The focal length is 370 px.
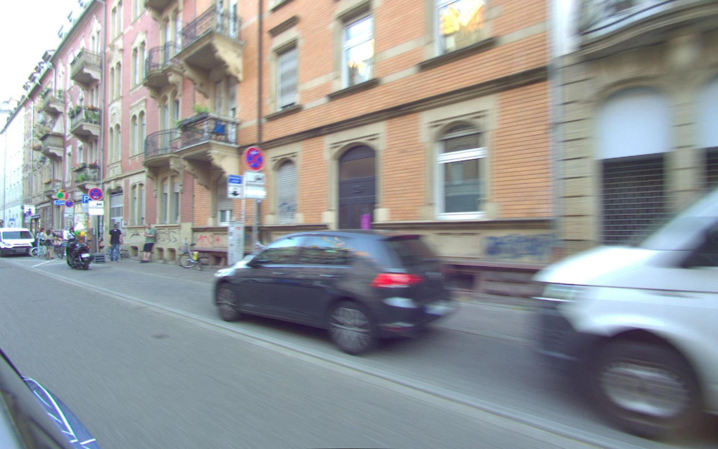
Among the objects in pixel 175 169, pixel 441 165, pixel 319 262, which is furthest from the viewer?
pixel 175 169

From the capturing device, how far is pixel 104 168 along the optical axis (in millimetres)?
22698

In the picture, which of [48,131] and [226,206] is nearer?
[226,206]

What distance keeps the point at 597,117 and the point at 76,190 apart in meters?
31.3

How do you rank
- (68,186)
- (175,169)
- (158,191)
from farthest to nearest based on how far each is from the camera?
(68,186)
(158,191)
(175,169)

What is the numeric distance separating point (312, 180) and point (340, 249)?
19.8 ft

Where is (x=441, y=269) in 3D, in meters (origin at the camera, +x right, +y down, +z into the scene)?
(1.08, 0.55, 4.58)

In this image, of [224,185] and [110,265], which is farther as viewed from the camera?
[110,265]

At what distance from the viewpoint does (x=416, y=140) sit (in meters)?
8.28

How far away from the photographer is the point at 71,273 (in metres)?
13.8

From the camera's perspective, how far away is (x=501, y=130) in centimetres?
710

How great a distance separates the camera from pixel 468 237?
7.46m

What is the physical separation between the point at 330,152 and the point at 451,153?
3.43 meters

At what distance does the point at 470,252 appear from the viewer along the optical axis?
292 inches

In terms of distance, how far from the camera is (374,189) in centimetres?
929

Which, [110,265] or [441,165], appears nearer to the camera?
[441,165]

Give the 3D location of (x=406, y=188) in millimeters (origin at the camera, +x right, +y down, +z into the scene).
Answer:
(1193, -757, 8424)

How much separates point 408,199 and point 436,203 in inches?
26.4

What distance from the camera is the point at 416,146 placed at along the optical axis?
8308mm

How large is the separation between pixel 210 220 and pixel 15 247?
58.4 ft

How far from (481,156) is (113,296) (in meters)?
8.60

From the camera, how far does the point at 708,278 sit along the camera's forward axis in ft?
7.67

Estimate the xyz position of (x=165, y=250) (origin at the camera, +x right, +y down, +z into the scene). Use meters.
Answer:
(-8.17, 1.14, 16.21)
